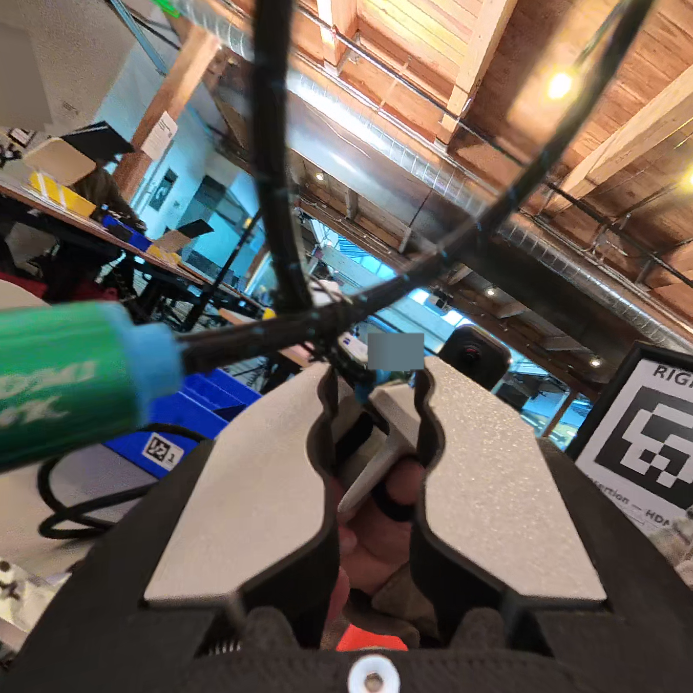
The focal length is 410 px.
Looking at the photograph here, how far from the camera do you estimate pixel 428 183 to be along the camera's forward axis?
404.3cm

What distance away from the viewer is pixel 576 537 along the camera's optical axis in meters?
0.064

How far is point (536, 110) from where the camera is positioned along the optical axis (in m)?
3.567

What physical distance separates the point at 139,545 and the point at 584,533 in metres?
0.076

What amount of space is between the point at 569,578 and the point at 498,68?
4193 millimetres

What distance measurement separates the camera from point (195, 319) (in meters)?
4.253

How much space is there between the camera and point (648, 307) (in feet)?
12.704

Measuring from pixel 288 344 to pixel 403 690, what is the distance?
0.213 ft

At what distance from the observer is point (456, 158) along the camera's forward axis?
169.87 inches

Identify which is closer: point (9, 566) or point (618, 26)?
point (618, 26)

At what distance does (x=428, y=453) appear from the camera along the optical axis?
9.9 cm

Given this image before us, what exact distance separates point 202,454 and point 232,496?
0.015m

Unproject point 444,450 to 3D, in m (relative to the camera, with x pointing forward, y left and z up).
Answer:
(0.086, -0.021, -0.023)

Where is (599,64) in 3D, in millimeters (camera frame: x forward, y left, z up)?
(117, -69, 74)

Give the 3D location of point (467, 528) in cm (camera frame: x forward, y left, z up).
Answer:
(6.7, -2.1, -3.2)

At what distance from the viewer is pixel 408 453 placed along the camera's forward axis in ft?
0.622

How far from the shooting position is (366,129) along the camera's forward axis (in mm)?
4003

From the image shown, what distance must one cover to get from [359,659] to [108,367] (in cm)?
5.5
